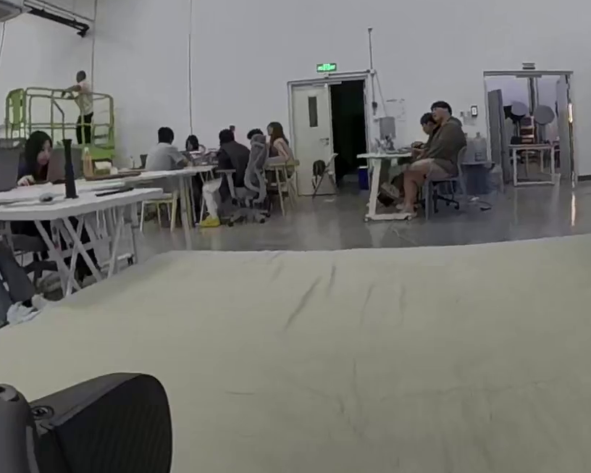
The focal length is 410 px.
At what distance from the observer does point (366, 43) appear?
21.233 feet

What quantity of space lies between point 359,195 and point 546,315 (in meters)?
5.947

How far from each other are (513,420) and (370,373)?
0.238m

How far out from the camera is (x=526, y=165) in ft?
21.005

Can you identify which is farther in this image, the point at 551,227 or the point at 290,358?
the point at 551,227

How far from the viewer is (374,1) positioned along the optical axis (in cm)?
627.6

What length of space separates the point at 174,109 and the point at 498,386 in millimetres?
7850

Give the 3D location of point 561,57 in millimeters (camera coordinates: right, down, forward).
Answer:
(4588, -3110, 5680)

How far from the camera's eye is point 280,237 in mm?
4118

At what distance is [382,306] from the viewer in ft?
2.912

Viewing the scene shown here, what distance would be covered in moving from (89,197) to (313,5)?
257.28 inches

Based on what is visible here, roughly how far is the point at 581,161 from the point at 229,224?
6.013 m

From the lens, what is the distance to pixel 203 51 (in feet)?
23.409

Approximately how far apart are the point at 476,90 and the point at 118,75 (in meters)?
6.915

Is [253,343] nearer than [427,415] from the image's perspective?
No

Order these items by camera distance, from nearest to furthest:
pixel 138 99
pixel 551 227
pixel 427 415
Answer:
pixel 427 415
pixel 551 227
pixel 138 99

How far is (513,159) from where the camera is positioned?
6.275 m

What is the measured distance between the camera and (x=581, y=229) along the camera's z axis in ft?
10.289

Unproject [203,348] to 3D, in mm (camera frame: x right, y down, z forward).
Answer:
(-181, 212, 774)

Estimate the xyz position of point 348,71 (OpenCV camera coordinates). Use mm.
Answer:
(842, -2819, 6643)

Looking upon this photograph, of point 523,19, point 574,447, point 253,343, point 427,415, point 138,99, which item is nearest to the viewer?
point 574,447

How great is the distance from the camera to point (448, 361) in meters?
0.617

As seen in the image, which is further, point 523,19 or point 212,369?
point 523,19
